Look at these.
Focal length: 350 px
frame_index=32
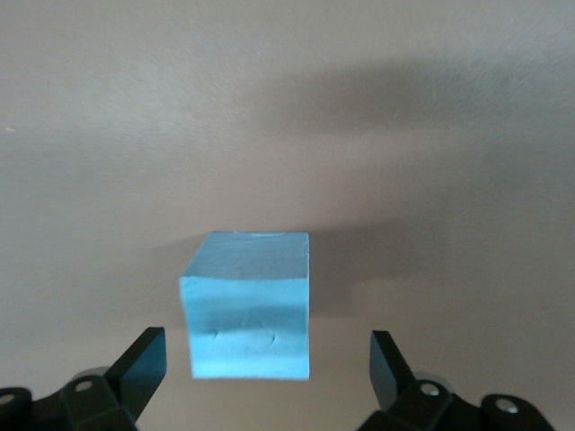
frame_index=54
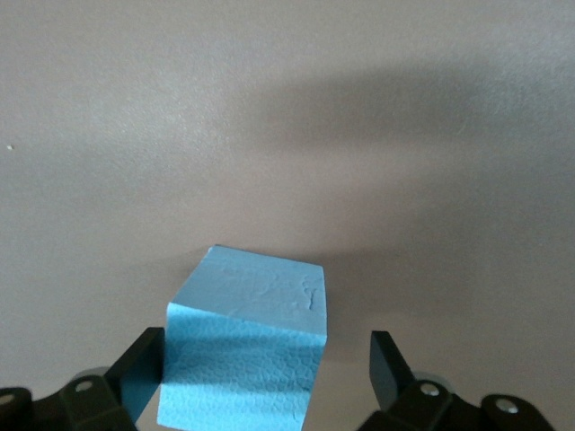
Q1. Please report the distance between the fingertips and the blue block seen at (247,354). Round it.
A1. ~3 cm

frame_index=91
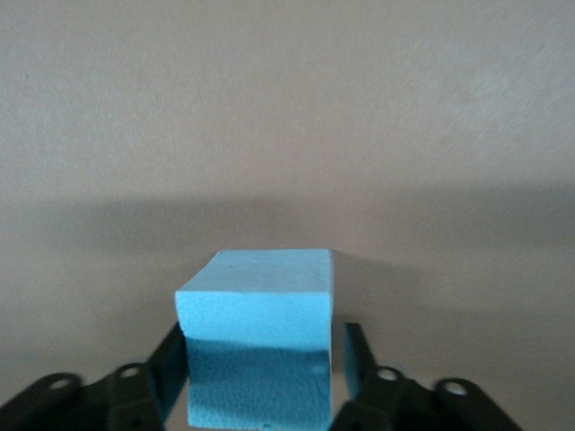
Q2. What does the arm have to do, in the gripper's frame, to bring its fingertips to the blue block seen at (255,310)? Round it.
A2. 0 cm to the left, 3 cm up, 3 cm back

